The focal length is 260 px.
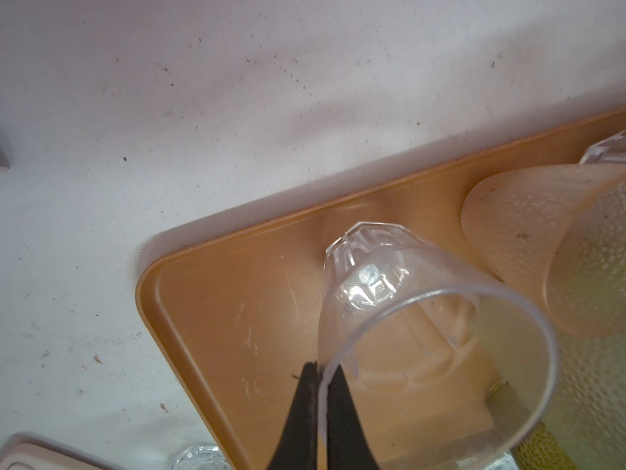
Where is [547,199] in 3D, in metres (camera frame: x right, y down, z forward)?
(0.102, -0.015, 0.112)

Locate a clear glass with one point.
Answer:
(409, 326)

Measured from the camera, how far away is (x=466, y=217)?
0.17 m

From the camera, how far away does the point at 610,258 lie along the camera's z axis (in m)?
0.13

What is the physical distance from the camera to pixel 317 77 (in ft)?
0.49

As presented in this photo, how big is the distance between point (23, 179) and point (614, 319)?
32.2cm

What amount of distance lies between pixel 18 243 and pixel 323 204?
193 mm

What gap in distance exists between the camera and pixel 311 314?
200mm

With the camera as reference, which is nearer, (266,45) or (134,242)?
(266,45)

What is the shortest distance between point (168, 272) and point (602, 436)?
0.24 metres

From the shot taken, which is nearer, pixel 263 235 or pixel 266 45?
pixel 266 45

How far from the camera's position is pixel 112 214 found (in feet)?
0.55

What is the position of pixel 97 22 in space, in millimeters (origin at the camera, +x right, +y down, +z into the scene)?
(-110, -101, 135)

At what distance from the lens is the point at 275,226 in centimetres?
17.4

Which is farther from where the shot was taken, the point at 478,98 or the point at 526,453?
the point at 526,453

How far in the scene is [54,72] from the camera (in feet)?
0.46

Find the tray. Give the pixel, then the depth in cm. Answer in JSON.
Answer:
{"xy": [226, 309], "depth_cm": 19.4}

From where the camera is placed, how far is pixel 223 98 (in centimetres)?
15.0

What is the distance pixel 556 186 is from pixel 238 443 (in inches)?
11.47
